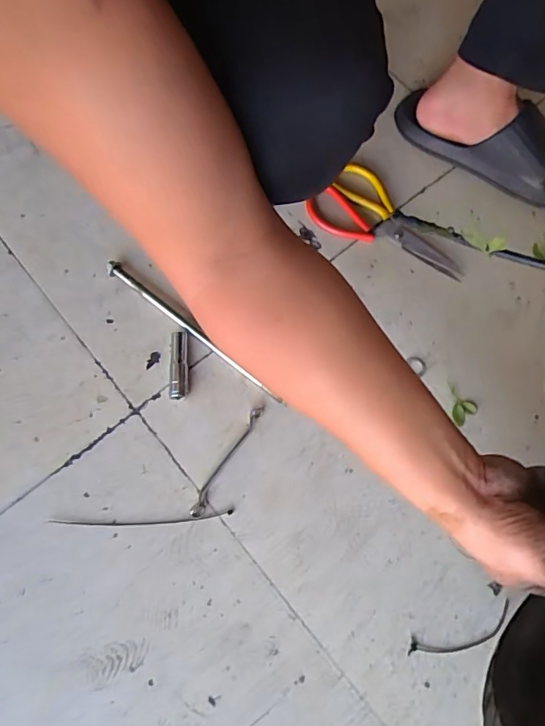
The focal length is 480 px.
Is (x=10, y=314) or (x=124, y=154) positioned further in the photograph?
(x=10, y=314)

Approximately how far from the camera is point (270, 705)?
1.555ft

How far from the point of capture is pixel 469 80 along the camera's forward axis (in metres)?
0.60

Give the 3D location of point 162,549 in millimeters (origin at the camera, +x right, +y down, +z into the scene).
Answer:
(-117, 199, 514)

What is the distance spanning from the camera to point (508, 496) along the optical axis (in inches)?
12.87

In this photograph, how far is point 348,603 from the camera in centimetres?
50.4

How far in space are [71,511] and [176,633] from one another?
16.8 cm

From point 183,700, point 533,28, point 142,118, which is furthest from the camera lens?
point 533,28

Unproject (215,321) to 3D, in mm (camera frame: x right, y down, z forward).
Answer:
(-38, -28, 327)

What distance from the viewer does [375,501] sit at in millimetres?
537

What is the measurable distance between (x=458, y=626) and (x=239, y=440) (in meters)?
0.30

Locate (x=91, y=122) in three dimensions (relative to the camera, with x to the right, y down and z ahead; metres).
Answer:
(-0.089, -0.118, 0.238)

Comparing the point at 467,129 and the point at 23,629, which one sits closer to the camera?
the point at 23,629

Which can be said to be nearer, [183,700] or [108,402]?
[183,700]

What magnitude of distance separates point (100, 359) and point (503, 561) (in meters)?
0.46

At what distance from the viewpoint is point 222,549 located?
0.52m

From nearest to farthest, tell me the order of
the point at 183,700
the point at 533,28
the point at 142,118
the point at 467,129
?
the point at 142,118, the point at 183,700, the point at 533,28, the point at 467,129

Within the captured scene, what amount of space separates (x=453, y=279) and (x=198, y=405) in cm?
36.1

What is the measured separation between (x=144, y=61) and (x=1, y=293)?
45.3 centimetres

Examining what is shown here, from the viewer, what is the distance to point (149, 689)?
18.62 inches

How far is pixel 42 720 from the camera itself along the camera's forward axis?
45.9 cm

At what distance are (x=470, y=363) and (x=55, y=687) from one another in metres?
0.56

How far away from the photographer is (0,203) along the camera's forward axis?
0.63 metres
